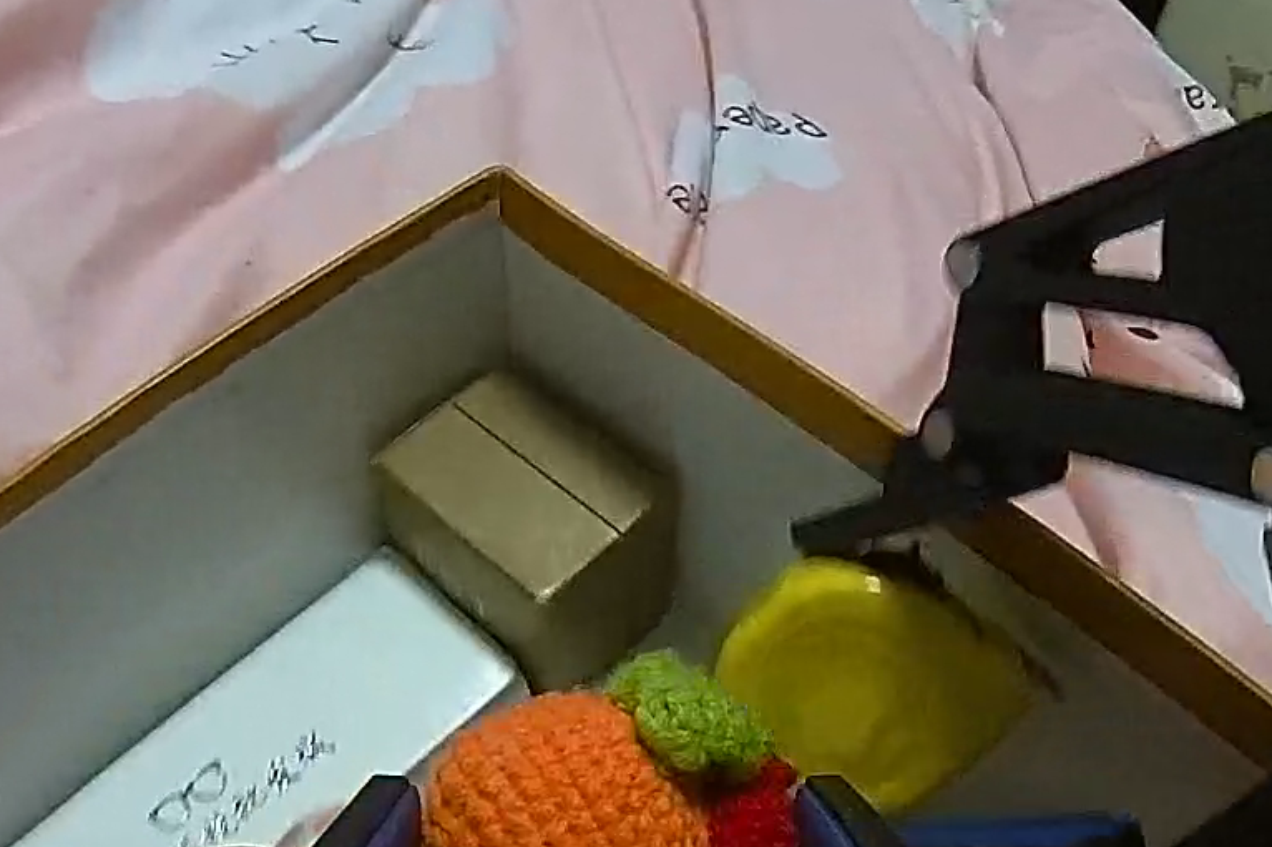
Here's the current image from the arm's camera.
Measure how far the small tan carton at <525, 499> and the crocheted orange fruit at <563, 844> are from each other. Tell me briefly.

About 15.6 cm.

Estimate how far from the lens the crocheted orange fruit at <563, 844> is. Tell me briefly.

Somewhere near 13.7 cm.

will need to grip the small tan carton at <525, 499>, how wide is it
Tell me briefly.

Maybe 5.7 cm.

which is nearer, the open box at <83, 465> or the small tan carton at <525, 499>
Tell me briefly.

The open box, by the look of it.

